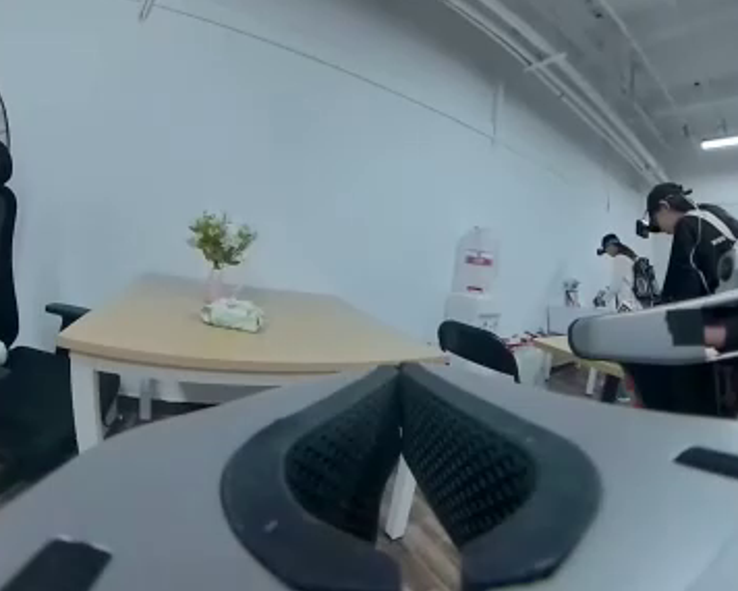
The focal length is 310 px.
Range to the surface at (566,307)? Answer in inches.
111.9 in

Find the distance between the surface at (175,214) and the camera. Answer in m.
1.390 m

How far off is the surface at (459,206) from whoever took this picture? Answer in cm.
216.2 cm

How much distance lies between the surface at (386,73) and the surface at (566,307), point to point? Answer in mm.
2748 mm

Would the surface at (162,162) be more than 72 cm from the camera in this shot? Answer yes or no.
yes

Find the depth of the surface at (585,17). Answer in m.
1.921 m

